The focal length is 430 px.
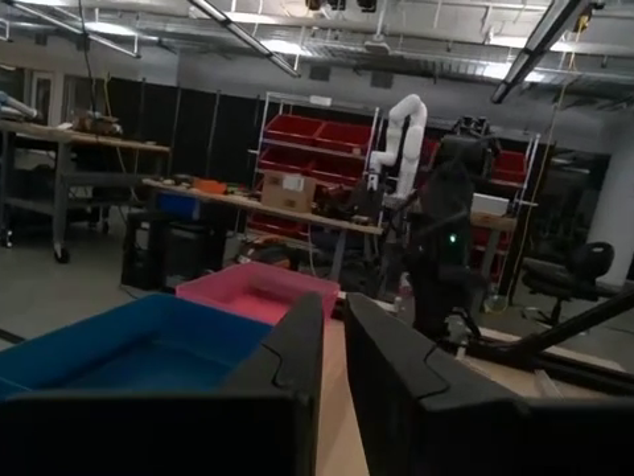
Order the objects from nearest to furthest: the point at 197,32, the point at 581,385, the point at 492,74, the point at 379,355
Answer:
1. the point at 379,355
2. the point at 581,385
3. the point at 492,74
4. the point at 197,32

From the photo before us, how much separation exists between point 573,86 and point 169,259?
13.044ft

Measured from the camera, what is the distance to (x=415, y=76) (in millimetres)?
4615

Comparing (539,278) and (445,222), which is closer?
(445,222)

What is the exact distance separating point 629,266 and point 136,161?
4770mm

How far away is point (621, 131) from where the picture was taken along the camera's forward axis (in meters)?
4.073

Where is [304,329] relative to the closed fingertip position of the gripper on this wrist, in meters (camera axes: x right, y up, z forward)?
(-0.009, 0.003, -0.028)

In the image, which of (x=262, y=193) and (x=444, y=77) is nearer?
(x=262, y=193)

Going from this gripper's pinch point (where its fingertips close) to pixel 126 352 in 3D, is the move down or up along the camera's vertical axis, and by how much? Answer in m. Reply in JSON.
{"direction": "down", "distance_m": 0.117}

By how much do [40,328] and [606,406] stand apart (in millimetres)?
2742

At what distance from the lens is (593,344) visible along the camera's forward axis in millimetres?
3202

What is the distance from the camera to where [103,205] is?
386.4cm

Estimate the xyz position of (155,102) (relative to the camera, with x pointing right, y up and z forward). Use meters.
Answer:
(-1.721, 1.436, 4.485)

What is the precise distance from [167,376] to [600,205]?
466.5cm

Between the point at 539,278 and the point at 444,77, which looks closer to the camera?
the point at 539,278

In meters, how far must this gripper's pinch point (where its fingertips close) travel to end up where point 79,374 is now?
0.424

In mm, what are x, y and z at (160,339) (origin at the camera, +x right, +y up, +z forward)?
(-209, -135, 562)

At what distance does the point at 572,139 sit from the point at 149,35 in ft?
15.508

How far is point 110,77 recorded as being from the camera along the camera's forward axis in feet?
16.055

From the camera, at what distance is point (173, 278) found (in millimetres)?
3084

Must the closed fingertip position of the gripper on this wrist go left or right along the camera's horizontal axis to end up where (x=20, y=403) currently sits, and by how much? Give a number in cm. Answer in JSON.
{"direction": "left", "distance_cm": 3.1}

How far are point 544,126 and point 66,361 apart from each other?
4772mm

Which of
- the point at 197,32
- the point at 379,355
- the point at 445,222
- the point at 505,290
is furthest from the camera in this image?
the point at 197,32

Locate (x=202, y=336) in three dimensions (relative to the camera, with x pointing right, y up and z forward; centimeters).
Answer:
(-15.0, -12.9, 55.3)

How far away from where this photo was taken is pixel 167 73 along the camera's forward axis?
16.475 feet

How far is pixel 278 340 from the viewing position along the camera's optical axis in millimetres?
77

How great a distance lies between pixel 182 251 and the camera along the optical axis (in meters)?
3.040
